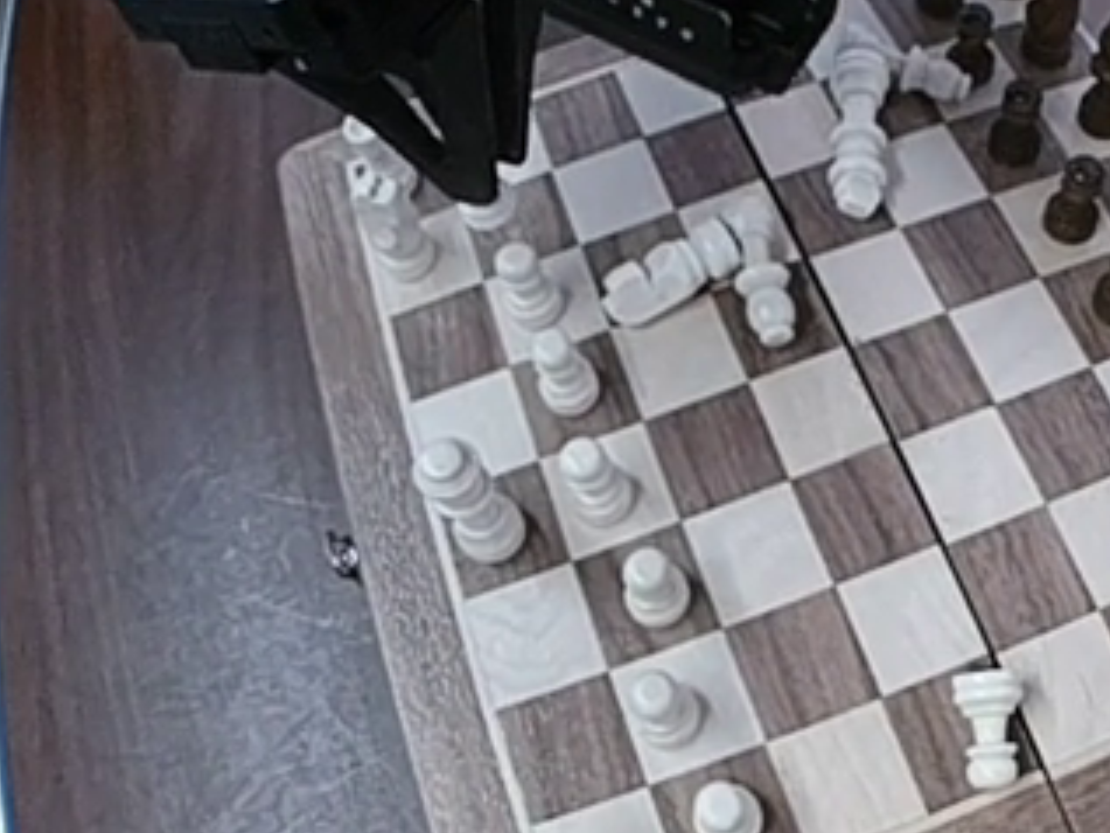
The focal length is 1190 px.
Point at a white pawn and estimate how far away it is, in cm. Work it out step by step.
Location: (449, 470)
Edges: (424, 446), (510, 556)
Size in the image = sqrt((510 - 424)^2 + (556 - 446)^2) = 140 px
Physical size ≈ 3.7 cm
Depth = focal length * physical size / size in the image = 1190 * 3.7 / 140 = 31.4 cm
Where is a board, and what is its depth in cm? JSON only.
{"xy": [901, 502], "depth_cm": 29.7}
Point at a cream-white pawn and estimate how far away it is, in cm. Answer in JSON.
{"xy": [604, 495], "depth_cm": 29.5}
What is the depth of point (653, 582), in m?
0.279
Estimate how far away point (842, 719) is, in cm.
27.4
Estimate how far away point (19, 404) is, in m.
0.372
